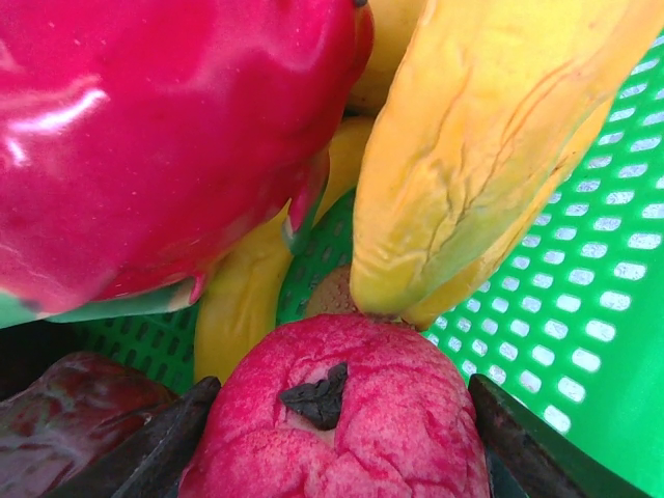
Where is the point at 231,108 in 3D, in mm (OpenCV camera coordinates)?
(-16, -21, 61)

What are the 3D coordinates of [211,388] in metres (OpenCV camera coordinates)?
(-0.026, 0.029, 0.085)

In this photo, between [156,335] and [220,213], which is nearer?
[220,213]

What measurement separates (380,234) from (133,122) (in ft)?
0.125

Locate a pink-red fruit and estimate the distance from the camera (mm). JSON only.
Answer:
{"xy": [394, 446], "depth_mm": 65}

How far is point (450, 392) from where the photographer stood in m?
0.076

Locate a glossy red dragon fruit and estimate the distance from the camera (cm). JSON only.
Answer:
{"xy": [156, 135], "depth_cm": 5.8}

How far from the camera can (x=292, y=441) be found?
65 millimetres

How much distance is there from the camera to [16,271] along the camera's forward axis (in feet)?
0.204

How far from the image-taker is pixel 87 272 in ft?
0.222

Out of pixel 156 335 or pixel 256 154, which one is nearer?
pixel 256 154

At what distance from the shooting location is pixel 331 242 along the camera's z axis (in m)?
0.159

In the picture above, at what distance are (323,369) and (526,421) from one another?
0.119ft

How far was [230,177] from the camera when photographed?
0.226 ft

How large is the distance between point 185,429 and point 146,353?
0.096 metres

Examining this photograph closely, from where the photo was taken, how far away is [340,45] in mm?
65

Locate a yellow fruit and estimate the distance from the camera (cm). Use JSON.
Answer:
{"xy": [488, 135], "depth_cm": 5.3}

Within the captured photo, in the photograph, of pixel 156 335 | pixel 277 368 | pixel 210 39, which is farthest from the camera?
pixel 156 335

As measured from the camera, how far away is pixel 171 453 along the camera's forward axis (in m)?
0.066

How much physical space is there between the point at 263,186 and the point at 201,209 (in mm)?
12
